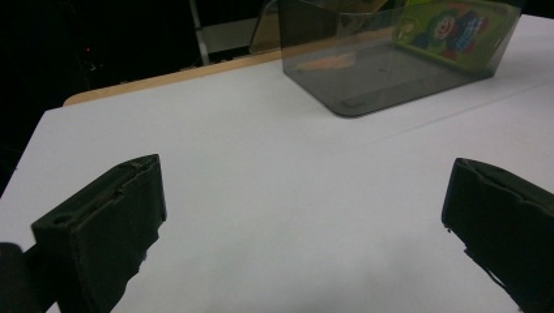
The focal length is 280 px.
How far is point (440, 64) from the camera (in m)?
0.293
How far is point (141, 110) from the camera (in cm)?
34.1
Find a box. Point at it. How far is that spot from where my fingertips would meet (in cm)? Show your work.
Where the fingertips would meet: at (301, 175), depth ~ 11.4 cm
Box: at (378, 52), depth ~ 25.4 cm
Ahead = object depth - fingertip depth = 25.4 - 11.4 = 14.0 cm
Right of the fingertips ~ 8.1 cm
Down from the fingertips ~ -10.1 cm
Straight-line distance = sqrt(ahead**2 + right**2 + down**2) = sqrt(14.0**2 + 8.1**2 + (-10.1)**2) = 19.1 cm
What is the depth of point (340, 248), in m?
0.176
